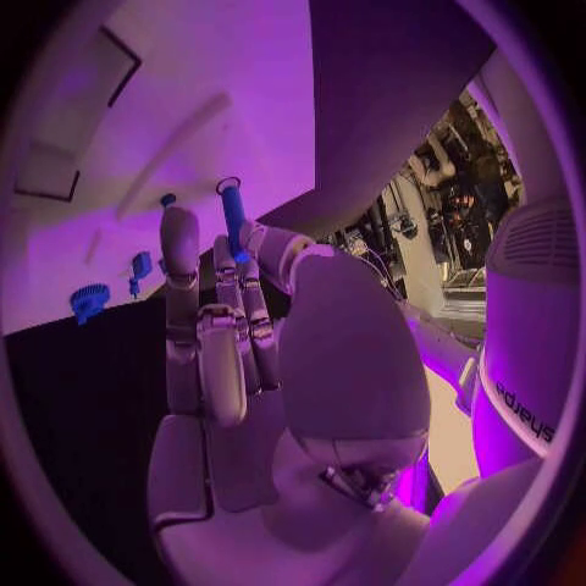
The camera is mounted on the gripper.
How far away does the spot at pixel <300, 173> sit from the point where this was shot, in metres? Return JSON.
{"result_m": 0.167}
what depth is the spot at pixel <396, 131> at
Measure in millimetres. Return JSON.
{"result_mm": 135}
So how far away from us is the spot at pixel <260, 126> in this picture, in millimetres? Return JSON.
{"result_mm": 89}
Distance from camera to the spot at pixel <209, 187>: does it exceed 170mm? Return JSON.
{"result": false}
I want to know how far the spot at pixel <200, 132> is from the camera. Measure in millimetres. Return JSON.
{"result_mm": 69}
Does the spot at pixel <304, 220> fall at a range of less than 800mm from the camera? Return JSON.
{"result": true}
